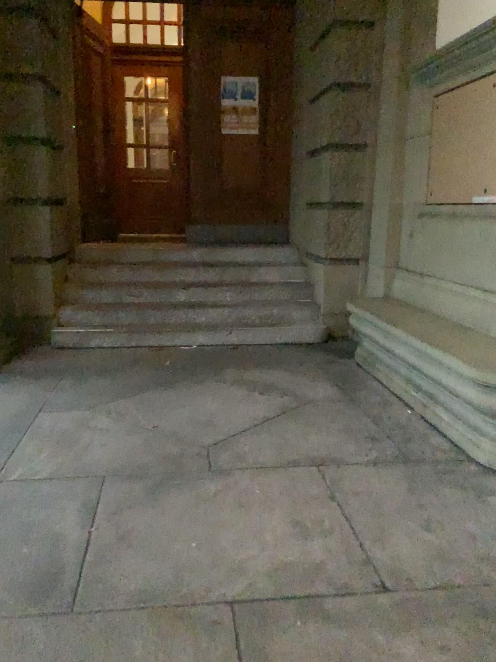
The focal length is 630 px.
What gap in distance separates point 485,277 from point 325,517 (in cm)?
194

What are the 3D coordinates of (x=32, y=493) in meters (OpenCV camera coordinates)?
(-0.92, 0.70, 2.67)

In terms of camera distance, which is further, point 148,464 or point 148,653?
point 148,464

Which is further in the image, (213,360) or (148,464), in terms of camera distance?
(213,360)

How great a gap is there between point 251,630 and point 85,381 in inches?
111

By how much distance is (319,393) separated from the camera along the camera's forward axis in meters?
4.13

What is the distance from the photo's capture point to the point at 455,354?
3166 mm

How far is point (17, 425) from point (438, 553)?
2.34 m

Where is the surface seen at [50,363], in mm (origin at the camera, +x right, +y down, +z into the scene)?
(-1517, 250, 4796)

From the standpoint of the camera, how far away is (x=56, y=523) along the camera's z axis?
243cm

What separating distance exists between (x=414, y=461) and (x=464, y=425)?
14.5 inches

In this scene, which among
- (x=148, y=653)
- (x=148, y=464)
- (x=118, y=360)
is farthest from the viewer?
(x=118, y=360)

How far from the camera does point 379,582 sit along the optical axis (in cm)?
207

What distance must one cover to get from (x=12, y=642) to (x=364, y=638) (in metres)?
1.00

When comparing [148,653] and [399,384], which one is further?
[399,384]

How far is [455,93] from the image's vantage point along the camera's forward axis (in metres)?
4.21

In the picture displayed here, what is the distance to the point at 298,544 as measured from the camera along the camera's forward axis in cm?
229

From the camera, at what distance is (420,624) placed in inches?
73.5

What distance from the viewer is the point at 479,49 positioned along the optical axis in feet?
12.4

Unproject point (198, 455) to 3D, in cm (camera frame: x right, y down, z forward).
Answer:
(-25, 61, 310)

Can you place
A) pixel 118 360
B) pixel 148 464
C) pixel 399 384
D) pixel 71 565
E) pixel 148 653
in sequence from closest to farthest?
1. pixel 148 653
2. pixel 71 565
3. pixel 148 464
4. pixel 399 384
5. pixel 118 360

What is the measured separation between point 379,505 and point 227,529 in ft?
2.14

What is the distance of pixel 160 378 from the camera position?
444 cm
